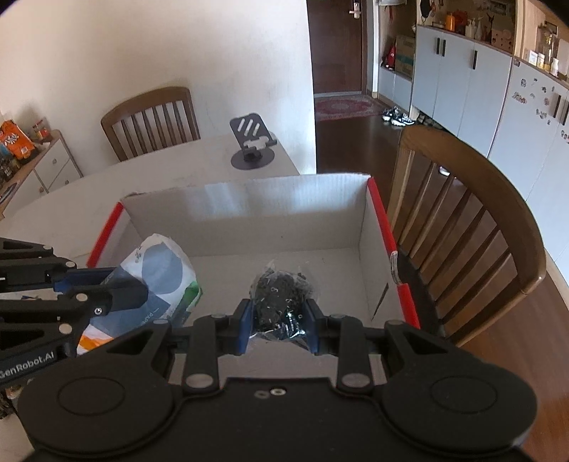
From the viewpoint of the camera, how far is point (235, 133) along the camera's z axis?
1.282 feet

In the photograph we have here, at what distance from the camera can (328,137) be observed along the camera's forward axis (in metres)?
1.87

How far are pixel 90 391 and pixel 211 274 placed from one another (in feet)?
0.83

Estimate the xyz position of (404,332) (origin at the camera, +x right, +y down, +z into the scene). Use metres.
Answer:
(0.042, 0.030, 0.080)

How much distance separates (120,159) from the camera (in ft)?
3.27

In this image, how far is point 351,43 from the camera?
6.375 feet

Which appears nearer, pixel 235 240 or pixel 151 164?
pixel 235 240

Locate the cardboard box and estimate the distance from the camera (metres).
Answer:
[249,210], 0.257 metres

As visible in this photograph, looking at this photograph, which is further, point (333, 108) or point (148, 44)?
point (333, 108)

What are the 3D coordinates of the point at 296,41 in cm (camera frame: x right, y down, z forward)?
(5.9, -81.8, 84.5)

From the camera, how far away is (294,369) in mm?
219

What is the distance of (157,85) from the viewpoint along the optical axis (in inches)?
33.70

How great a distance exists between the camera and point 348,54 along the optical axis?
202.9 centimetres

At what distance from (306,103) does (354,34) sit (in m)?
1.67

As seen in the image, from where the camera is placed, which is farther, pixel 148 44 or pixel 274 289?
pixel 148 44

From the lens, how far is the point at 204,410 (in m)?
0.05

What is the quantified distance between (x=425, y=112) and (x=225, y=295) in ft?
6.87

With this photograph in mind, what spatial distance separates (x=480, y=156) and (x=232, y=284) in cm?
46.6
